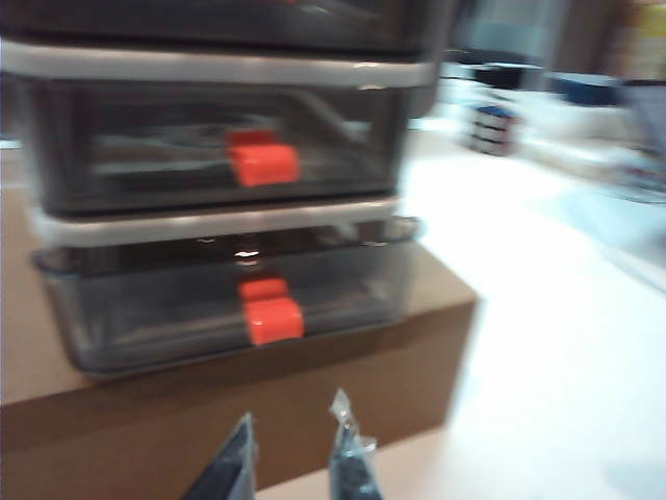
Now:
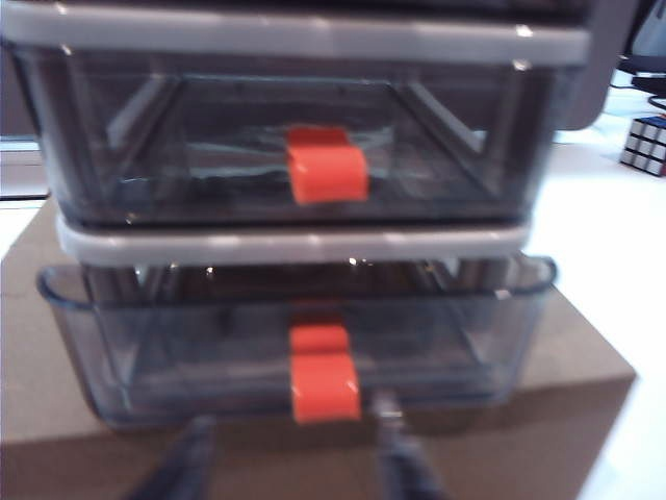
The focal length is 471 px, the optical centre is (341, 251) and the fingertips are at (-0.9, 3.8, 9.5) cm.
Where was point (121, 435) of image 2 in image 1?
[102, 386]
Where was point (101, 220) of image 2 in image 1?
[81, 209]
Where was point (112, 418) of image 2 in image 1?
[97, 370]
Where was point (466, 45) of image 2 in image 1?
[348, 75]
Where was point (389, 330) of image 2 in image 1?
[313, 281]
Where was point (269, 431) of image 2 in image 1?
[222, 370]
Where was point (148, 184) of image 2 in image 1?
[119, 177]
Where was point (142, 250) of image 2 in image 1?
[117, 231]
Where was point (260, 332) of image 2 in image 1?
[216, 292]
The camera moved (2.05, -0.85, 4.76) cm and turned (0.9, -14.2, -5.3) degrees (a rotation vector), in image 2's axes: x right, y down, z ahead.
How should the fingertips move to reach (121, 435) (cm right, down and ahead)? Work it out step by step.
Match in image 1: (102, 386)
Lens distortion: small
Without the rotation = (102, 386) rotated by (-0.9, 14.2, 5.3) degrees = (224, 366)
Parallax in x = 224 − 121 = 103 px
Pixels from centre = 224 − 341 = -117 px
Depth = (focal length × move right − pixels from centre × move ahead) / parallax = (471 × 2.05 − (-117) × 4.76) / 103 = (965.55 − (-556.92)) / 103 = 1522.47 / 103 = 14.8 cm
Right of the camera = (x − centre x) × depth / focal length = (121 − 341) × 14.8 / 471 = -6.9 cm
Down from the camera = (y − centre y) × depth / focal length = (435 − 251) × 14.8 / 471 = 5.8 cm
Offset = (right, down, depth) − fingertips = (-6.9, 5.8, 14.8) − (-0.9, 3.8, 9.5) = (-6.0, 2.0, 5.3) cm
Would closing now pinch that exact spot? no
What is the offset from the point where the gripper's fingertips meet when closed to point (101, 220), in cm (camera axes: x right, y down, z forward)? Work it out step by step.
Match in image 1: (81, 209)
Lens distortion: small
Without the rotation = (81, 209) rotated by (-0.9, 14.2, 5.3) degrees = (222, 204)
Parallax in x = 222 − 101 = 121 px
Pixels from centre = 222 − 341 = -119 px
Depth = (focal length × move right − pixels from centre × move ahead) / parallax = (471 × 2.05 − (-119) × 4.76) / 121 = (965.55 − (-566.44)) / 121 = 1531.99 / 121 = 12.7 cm
Right of the camera = (x − centre x) × depth / focal length = (101 − 341) × 12.7 / 471 = -6.5 cm
Down from the camera = (y − centre y) × depth / focal length = (220 − 251) × 12.7 / 471 = -0.8 cm
Offset = (right, down, depth) − fingertips = (-6.5, -0.8, 12.7) − (-0.9, 3.8, 9.5) = (-5.6, -4.6, 3.2) cm
Would closing now pinch that exact spot? no
